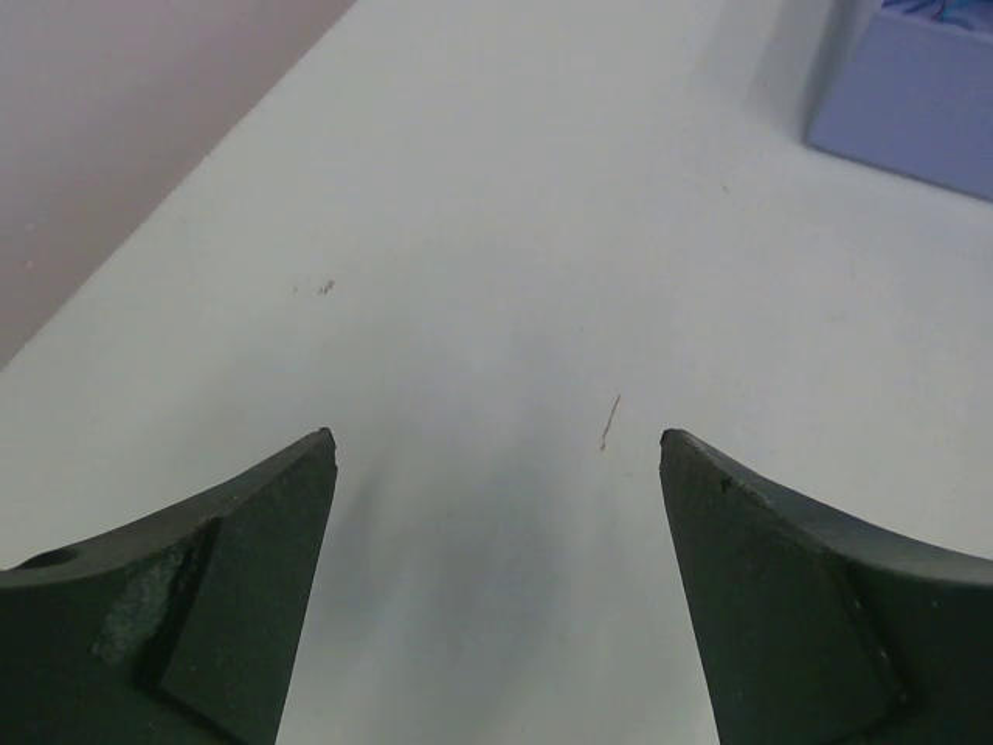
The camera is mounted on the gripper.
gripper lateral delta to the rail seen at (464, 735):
rail not found
